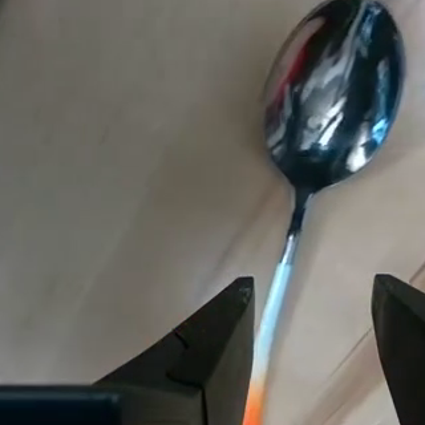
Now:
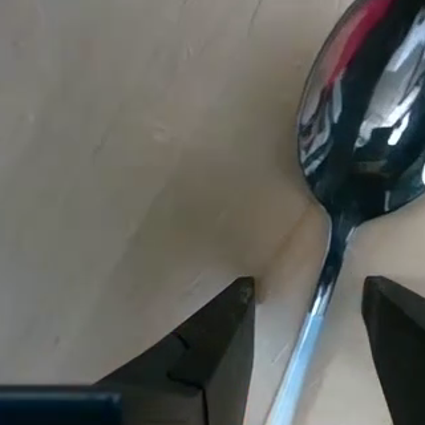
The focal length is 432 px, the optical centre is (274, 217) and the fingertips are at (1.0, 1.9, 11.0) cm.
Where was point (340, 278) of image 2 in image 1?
[302, 235]
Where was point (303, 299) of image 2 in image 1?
[274, 253]
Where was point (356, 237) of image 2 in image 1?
[313, 202]
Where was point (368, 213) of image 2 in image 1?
[321, 183]
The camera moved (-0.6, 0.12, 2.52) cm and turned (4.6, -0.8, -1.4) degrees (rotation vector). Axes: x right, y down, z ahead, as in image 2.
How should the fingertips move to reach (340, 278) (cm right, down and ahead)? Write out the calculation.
Match in image 1: (302, 235)
Lens distortion: small
Corrected for the turn = (302, 235) rotated by (-4.6, 0.8, 1.4) degrees = (307, 271)
Parallax in x = 307 − 340 = -33 px
Pixels from centre = 307 − 274 = 33 px
Depth = (focal length × move right − pixels from centre × move ahead) ÷ parallax = (432 × (-0.6) − 33 × 2.52) ÷ (-33) = (-259.2 − 83.16) ÷ (-33) = -342.36 ÷ (-33) = 10.4 cm
Right of the camera = (x − centre x) × depth ÷ focal length = (340 − 274) × 10.4 ÷ 432 = 1.6 cm
Down from the camera = (y − centre y) × depth ÷ focal length = (278 − 217) × 10.4 ÷ 432 = 1.5 cm
From the fingertips = (right, down, depth) − fingertips = (1.6, 1.5, 10.4) − (1.0, 1.9, 11.0) = (0.6, -0.4, -0.6) cm
Between the fingers? yes
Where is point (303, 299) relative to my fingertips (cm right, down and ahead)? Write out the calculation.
Match in image 1: (274, 253)
Lens distortion: small
Corrected for the turn = (274, 253) rotated by (-4.6, 0.8, 1.4) degrees = (279, 288)
Parallax in x = 279 − 303 = -24 px
Pixels from centre = 279 − 274 = 5 px
Depth = (focal length × move right − pixels from centre × move ahead) ÷ parallax = (432 × (-0.6) − 5 × 2.52) ÷ (-24) = (-259.2 − 12.6) ÷ (-24) = -271.8 ÷ (-24) = 11.3 cm
Right of the camera = (x − centre x) × depth ÷ focal length = (303 − 274) × 11.3 ÷ 432 = 0.8 cm
Down from the camera = (y − centre y) × depth ÷ focal length = (299 − 217) × 11.3 ÷ 432 = 2.1 cm
From the fingertips = (right, down, depth) − fingertips = (0.8, 2.1, 11.3) − (1.0, 1.9, 11.0) = (-0.2, 0.2, 0.3) cm
Between the fingers? yes
